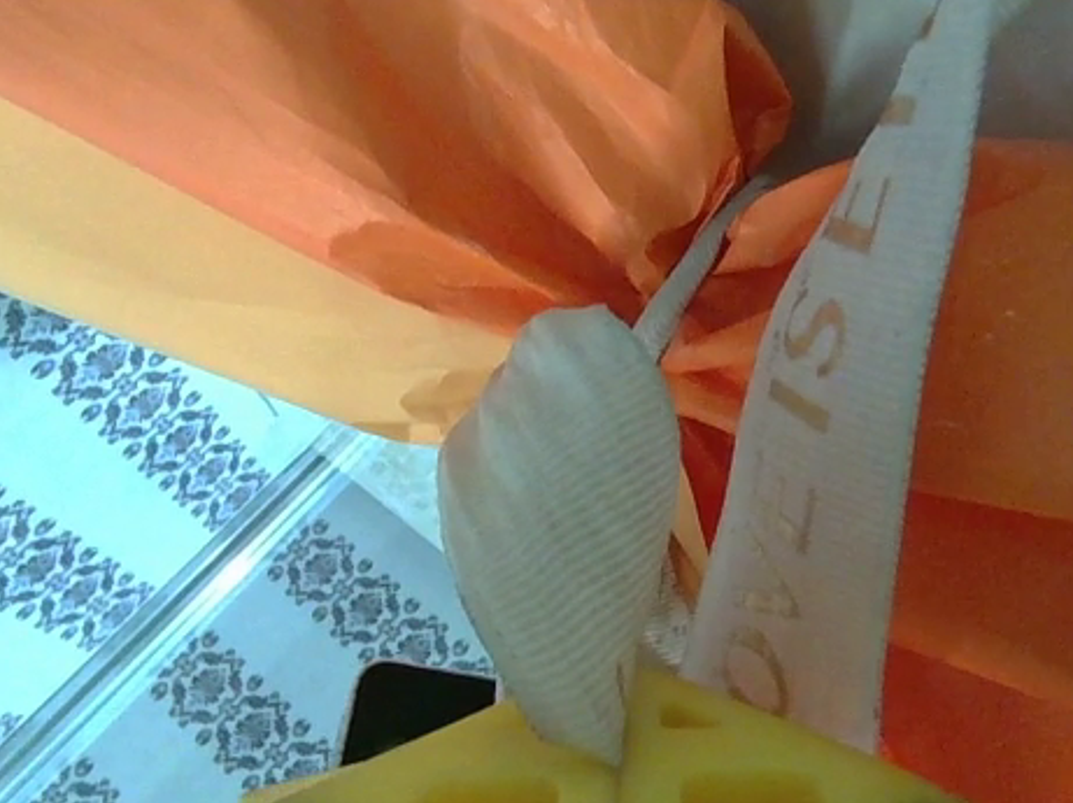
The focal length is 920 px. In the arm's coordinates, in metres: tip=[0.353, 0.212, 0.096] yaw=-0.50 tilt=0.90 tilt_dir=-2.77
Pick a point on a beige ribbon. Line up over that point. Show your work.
Beige ribbon: at (559, 501)
Spot straight below the gripper: (736, 552)
Offset right in the image ≈ -0.011 m
Offset up in the image ≈ 0.029 m
Image right, in the arm's axes = (cos(yaw), sin(yaw)) = (cos(-0.50), sin(-0.50)) = (0.878, -0.479)
Image up, in the arm's axes = (-sin(yaw), cos(yaw)) = (0.479, 0.878)
Move = offset right × image right + offset up × image up = -0.011 × (0.878, -0.479) + 0.029 × (0.479, 0.878) = (0.004, 0.031) m
New position = tip + move = (0.353, 0.212) + (0.004, 0.031) = (0.357, 0.243) m
Distance to move = √(0.004² + 0.031²) = 0.031 m
Already lined up (within 0.02 m)? 0.031 ≥ 0.02, so no
